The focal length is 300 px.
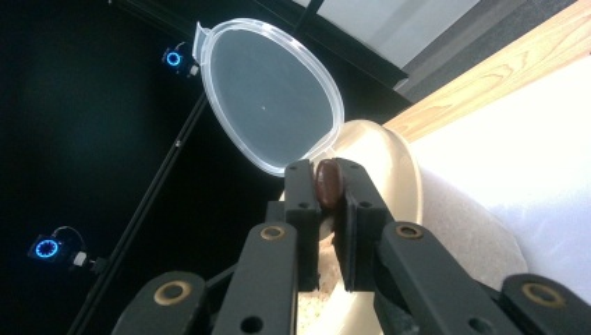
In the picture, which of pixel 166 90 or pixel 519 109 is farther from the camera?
pixel 166 90

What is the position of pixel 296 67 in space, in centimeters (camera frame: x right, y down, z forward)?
(0.1, -6.4, 19.6)

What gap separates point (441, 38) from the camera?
5.731 feet

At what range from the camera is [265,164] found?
31.8 cm

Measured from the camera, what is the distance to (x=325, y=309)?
0.156 meters

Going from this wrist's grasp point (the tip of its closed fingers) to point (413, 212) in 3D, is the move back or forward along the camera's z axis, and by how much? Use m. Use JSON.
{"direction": "forward", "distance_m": 0.042}

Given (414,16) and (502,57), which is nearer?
(502,57)

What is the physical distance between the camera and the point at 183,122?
1.299m

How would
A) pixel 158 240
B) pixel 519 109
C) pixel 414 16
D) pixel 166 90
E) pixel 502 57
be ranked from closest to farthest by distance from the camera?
pixel 519 109 → pixel 502 57 → pixel 158 240 → pixel 166 90 → pixel 414 16

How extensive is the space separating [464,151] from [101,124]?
124.6 cm

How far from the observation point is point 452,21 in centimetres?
165.8

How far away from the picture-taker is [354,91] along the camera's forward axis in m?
1.544

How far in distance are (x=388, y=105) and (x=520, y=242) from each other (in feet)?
4.843

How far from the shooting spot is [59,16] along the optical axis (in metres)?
1.191

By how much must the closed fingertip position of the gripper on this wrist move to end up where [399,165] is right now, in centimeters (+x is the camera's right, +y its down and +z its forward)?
(4.9, -0.7, 5.7)

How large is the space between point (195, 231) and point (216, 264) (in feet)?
0.509

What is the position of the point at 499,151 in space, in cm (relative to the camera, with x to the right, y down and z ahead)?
(19.3, -1.5, 28.4)

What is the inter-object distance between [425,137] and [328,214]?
35.0 cm

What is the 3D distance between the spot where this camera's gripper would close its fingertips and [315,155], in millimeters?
139

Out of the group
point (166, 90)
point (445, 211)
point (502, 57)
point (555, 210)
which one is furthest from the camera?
point (166, 90)

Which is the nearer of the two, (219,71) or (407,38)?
(219,71)

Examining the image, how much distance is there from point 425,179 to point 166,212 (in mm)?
1144

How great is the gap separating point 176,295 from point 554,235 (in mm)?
260

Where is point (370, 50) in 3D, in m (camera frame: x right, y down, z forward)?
(0.474, -0.731, 1.907)

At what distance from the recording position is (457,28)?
1.675 metres

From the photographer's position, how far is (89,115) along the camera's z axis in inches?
44.95

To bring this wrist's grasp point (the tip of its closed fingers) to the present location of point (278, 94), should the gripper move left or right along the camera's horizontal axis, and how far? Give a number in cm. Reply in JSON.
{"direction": "left", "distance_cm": 2.2}
